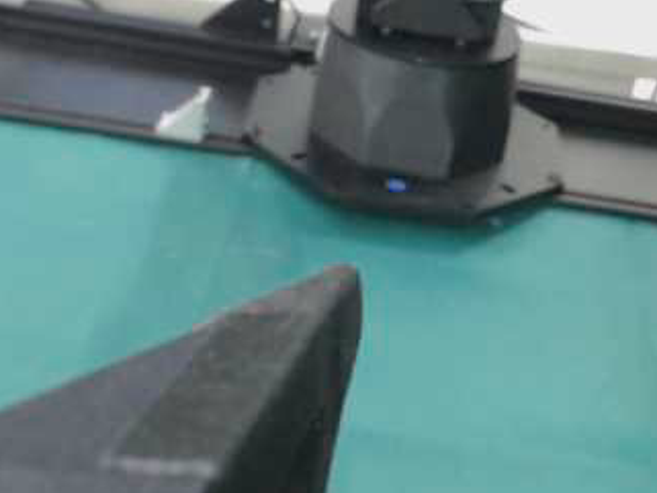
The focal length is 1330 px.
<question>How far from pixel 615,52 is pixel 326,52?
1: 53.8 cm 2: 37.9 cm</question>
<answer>2</answer>
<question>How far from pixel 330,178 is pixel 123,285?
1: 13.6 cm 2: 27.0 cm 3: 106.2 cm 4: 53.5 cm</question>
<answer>1</answer>
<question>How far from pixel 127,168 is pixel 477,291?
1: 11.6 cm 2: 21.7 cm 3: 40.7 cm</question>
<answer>2</answer>
